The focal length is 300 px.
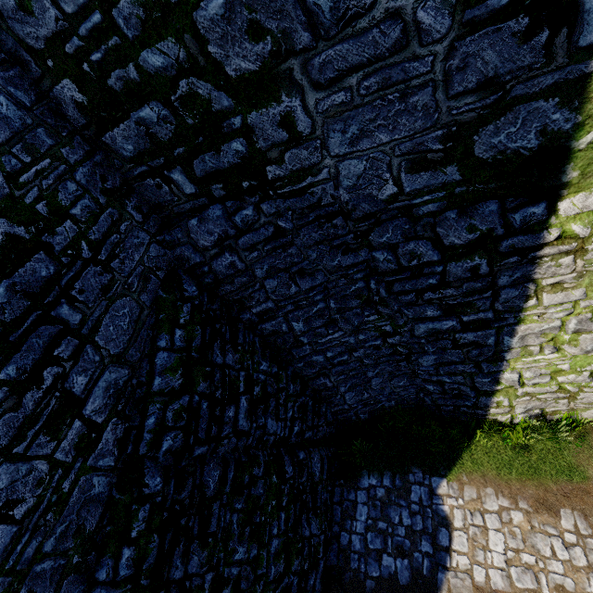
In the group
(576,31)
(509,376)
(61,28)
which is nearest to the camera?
(576,31)

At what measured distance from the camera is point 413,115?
343 cm

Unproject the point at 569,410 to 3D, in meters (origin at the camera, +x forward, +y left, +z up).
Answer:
(6.47, -5.96, -2.50)

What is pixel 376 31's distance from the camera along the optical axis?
2.91m

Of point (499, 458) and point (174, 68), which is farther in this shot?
point (499, 458)

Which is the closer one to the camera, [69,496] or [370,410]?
[69,496]

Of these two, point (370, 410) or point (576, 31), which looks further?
point (370, 410)

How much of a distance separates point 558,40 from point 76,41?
16.6 feet

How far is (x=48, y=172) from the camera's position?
396cm

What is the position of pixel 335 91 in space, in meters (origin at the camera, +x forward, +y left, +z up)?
(3.38, -0.45, 2.34)

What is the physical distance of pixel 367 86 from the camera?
3287 mm

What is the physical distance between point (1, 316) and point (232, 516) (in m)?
4.72

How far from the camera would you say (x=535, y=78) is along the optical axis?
297 cm

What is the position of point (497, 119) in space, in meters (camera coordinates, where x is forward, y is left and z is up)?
(3.31, -2.24, 1.98)

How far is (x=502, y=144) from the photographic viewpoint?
3.50 metres

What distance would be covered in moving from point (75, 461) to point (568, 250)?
729cm

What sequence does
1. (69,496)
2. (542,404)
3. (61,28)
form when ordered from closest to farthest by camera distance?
(61,28) → (69,496) → (542,404)

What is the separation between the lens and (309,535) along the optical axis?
652 centimetres

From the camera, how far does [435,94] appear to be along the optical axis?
323cm

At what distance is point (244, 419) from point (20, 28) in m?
6.32

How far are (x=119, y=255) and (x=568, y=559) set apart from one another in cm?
962

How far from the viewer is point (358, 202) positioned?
4465mm

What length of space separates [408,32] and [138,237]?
461 cm
